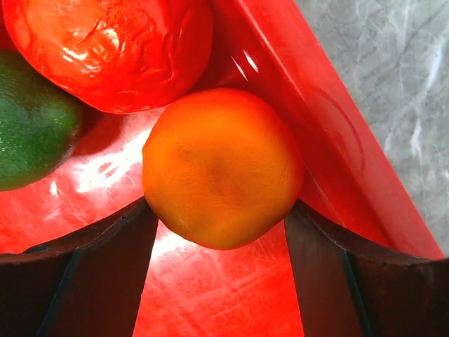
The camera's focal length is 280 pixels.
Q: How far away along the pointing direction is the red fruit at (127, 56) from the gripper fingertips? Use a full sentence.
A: To be level with the red fruit at (127, 56), the gripper must still advance 9 mm.
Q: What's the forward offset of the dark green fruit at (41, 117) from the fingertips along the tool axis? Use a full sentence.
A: Depth-wise, along the approach, the dark green fruit at (41, 117) lies in front of the fingers by 9 mm.
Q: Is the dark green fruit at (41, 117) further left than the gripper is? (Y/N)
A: Y.
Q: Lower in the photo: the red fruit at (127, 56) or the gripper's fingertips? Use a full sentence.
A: The gripper's fingertips are lower in the photo.
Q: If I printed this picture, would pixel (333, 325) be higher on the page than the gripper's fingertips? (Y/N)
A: N.
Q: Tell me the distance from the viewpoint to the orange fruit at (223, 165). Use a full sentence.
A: From the viewpoint of this photo, the orange fruit at (223, 165) is 105 mm away.
